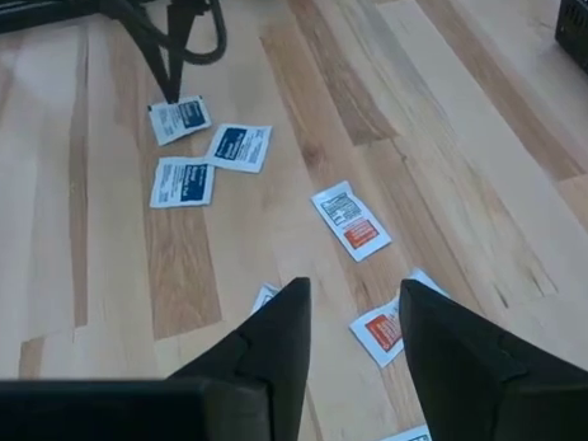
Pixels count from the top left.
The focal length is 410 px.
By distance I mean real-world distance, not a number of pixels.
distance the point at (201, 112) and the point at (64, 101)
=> Roughly 14.1 cm
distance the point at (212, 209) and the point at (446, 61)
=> Roughly 26.1 cm
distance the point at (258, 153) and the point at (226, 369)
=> Roughly 29.8 cm
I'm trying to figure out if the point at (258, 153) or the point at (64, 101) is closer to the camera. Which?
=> The point at (258, 153)
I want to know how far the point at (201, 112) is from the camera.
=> Roughly 38.2 cm
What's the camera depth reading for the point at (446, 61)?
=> Roughly 38.7 cm
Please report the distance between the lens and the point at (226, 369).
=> Roughly 6.1 cm
